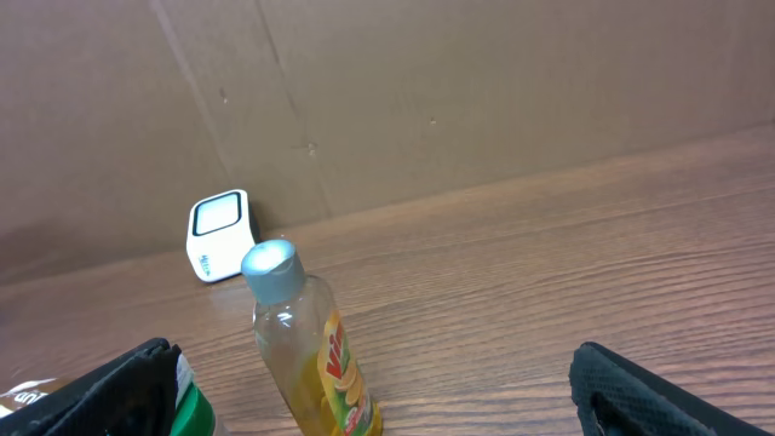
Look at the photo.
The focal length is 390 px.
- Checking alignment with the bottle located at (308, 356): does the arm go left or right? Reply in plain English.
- Left.
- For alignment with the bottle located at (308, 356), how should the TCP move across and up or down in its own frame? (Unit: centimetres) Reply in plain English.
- You'd move 4.4 centimetres to the left and 9.3 centimetres down.
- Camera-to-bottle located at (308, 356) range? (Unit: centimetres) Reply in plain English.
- Roughly 22.2 centimetres from the viewpoint.
